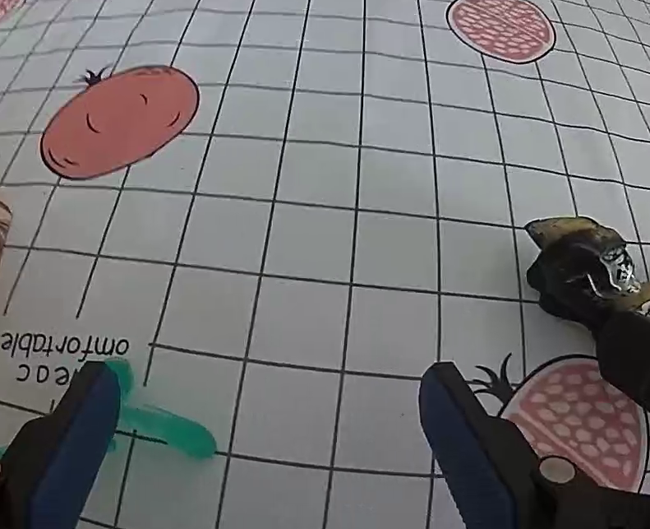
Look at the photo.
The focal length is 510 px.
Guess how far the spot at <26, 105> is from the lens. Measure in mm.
199 millimetres

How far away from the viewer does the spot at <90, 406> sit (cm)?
9.4 centimetres

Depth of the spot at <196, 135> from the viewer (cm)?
19.1 centimetres

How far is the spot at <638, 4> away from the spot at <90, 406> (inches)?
15.0 inches

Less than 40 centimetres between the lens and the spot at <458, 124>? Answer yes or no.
Yes

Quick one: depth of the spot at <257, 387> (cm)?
14.5 centimetres

